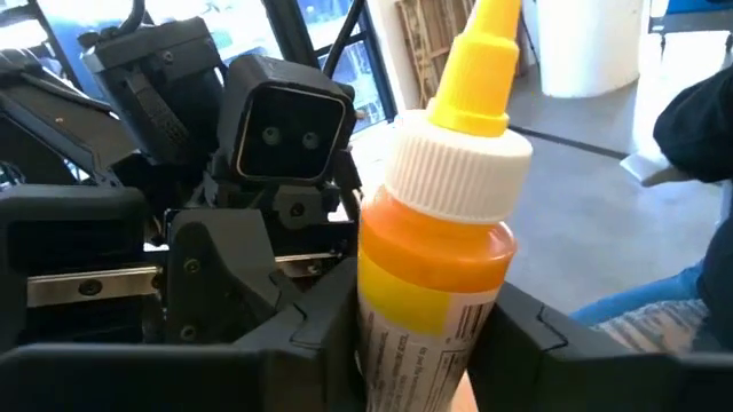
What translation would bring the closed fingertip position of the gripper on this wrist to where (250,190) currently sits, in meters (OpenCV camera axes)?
(-0.065, -0.028, 0.061)

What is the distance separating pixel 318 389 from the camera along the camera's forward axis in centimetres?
6.0

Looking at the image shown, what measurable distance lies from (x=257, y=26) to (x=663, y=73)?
2.938 meters

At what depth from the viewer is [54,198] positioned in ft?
0.362

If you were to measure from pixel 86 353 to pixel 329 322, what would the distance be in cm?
3.8

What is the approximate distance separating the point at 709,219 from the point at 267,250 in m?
1.967

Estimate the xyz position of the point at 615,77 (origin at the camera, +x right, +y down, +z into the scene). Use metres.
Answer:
(1.799, -0.972, 2.687)

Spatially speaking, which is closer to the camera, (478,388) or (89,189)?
(478,388)

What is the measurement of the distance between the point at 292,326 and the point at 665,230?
190.4 cm

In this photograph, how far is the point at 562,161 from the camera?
7.096 ft

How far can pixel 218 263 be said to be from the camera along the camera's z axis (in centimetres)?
12.3

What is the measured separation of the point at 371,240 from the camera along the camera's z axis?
0.240 feet

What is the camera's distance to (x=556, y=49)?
2.766 metres

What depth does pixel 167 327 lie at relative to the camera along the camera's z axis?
126mm

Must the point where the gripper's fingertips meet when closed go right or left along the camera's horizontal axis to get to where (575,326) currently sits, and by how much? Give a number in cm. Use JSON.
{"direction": "right", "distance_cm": 2.6}

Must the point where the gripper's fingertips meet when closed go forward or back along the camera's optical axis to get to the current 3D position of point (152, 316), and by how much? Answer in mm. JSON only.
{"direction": "forward", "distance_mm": 28}

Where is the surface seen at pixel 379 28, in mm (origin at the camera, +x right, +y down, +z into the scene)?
(79, -1487, 3017)

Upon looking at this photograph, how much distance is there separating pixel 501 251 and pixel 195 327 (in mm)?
110

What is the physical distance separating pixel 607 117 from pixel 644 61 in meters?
0.779

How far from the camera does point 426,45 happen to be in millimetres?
3176

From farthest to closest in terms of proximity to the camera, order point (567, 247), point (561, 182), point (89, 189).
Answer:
1. point (561, 182)
2. point (567, 247)
3. point (89, 189)

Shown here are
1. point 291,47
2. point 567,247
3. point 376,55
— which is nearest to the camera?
point 291,47

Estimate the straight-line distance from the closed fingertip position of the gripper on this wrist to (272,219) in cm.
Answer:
8.1

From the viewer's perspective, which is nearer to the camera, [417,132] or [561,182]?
[417,132]

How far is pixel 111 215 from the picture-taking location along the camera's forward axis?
12.0cm

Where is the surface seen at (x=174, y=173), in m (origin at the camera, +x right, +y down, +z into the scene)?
(-0.123, -0.023, 0.232)

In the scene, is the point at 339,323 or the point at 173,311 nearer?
the point at 339,323
